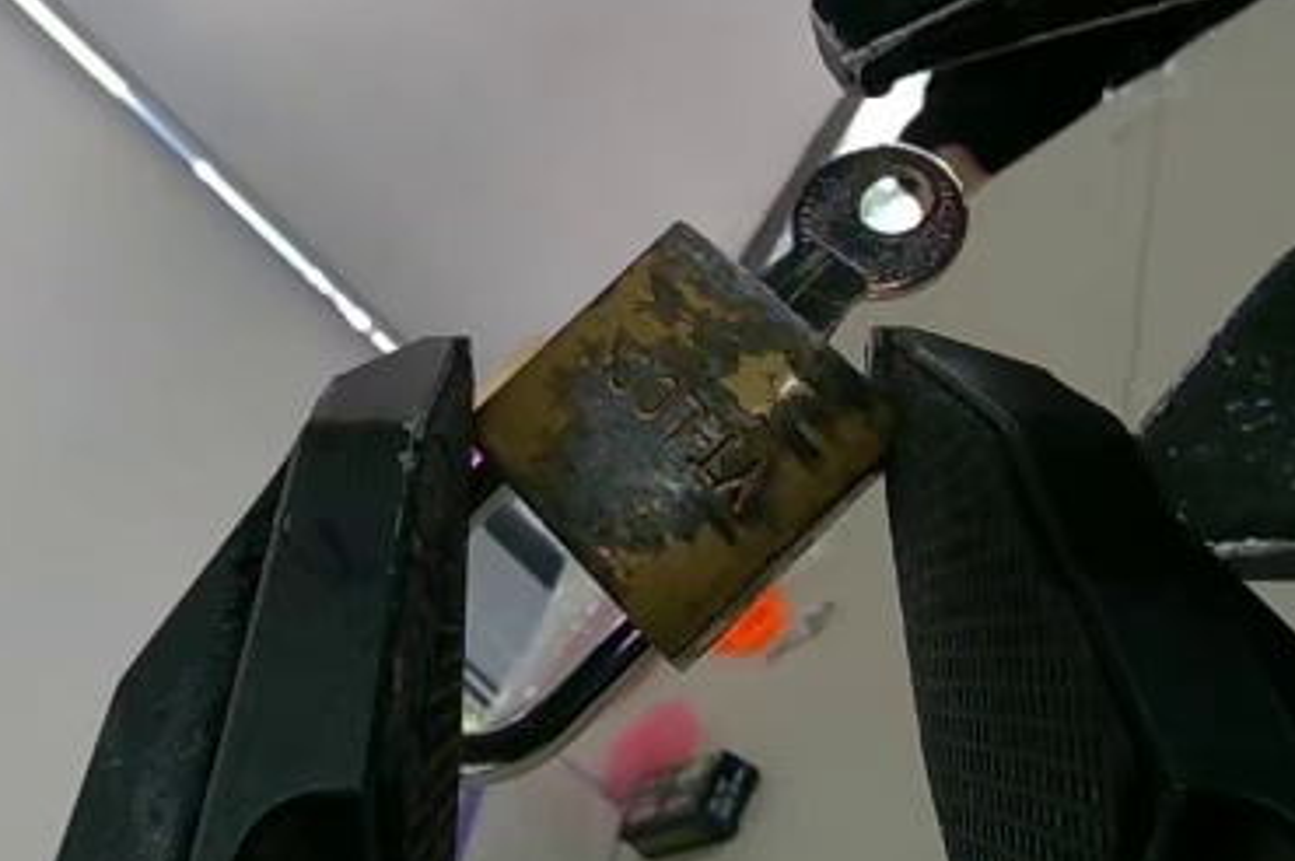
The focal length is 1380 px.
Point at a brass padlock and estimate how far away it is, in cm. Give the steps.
Pixel: (687, 432)
Endpoints: (571, 550), (949, 172)
Size in pixels = sqrt((949 - 571)^2 + (550 - 172)^2) = 535 px
Real size ≈ 4.1 cm
Distance from the camera = focal length * real size / size in pixels = 1380 * 4.1 / 535 = 10.6 cm
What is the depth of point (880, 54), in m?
0.09
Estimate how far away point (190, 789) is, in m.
0.06
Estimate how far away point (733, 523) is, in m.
0.10
